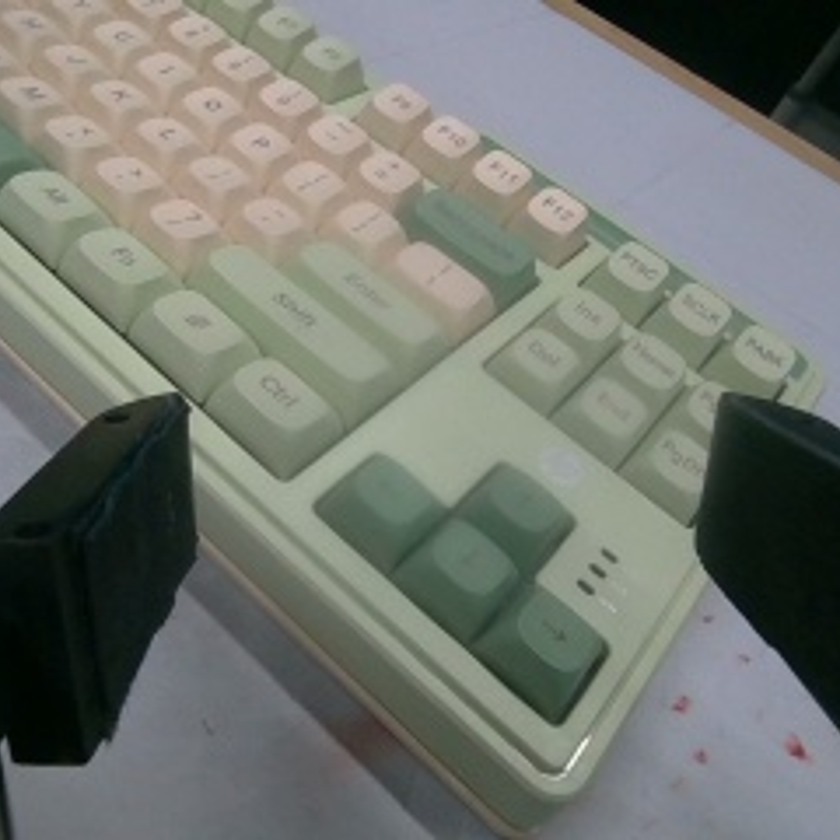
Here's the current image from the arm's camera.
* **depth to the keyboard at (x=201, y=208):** 18.3 centimeters
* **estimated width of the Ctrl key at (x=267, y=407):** 2.2 centimeters
